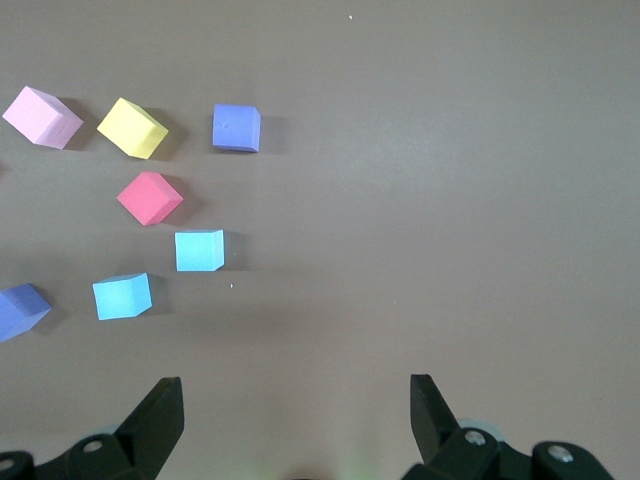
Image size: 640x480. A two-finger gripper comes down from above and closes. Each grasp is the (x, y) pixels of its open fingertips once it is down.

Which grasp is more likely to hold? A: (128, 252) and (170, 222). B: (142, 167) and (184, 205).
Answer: B

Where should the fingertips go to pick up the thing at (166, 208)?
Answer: [[148, 228], [180, 189]]

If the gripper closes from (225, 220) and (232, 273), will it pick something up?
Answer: No

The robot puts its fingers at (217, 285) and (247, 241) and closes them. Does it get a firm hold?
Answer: No

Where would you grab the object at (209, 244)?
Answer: [[199, 221], [204, 275]]

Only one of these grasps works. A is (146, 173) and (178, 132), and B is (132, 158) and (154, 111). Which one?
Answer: B

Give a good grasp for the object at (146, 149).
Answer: [[121, 151], [153, 110]]

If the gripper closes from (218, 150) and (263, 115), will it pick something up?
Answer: Yes

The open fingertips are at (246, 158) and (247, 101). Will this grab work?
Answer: Yes

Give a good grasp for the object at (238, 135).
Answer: [[210, 129], [267, 131]]

